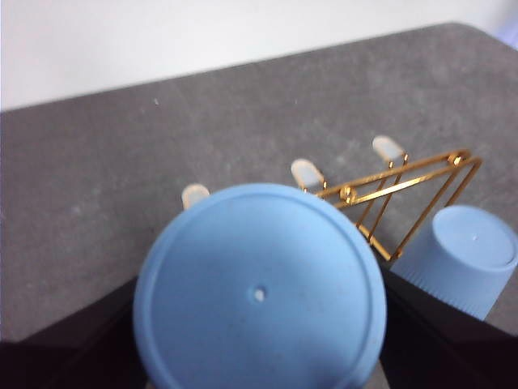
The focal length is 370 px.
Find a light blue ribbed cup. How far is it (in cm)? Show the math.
Pixel: (260, 293)
Edges: (137, 286), (383, 286)
Size in pixels = 383 - 137 = 246 px
Physical size ≈ 5.7 cm
Distance = focal length × physical size / size in pixels = 370 × 5.7 / 246 = 8.6 cm
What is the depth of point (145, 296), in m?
0.08
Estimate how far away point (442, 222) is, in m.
0.25
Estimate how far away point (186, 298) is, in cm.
8.3
